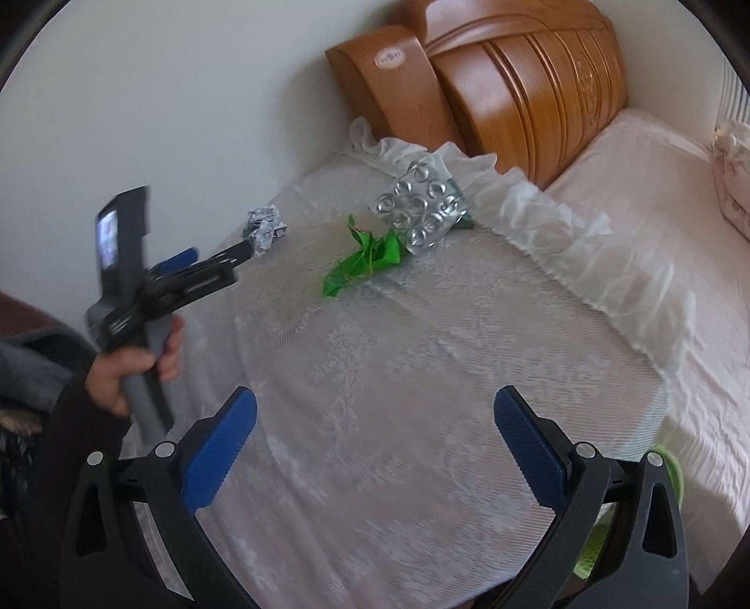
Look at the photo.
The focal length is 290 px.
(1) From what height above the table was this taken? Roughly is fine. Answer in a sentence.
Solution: The camera is 22 centimeters above the table.
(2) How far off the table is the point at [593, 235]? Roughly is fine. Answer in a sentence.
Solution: Relative to the table, the height of the point at [593, 235] is 2 centimeters.
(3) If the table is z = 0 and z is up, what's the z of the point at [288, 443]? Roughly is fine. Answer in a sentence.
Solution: The point at [288, 443] is 0 centimeters above the table.
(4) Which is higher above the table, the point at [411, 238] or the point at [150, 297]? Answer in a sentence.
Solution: Of the point at [411, 238] and the point at [150, 297], the point at [150, 297] is higher.
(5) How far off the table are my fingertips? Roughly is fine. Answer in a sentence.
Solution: The tool tip's height over the table is 10 centimeters.
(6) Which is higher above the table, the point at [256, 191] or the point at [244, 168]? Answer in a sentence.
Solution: The one that's higher is the point at [244, 168].
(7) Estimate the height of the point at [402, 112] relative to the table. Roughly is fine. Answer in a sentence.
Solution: The point at [402, 112] is 5 centimeters above the table.
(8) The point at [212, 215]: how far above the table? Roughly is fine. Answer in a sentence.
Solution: Relative to the table, the height of the point at [212, 215] is 5 centimeters.
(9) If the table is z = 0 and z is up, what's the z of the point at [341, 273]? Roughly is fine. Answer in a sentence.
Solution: Measured up from the table, the point at [341, 273] is at 3 centimeters.
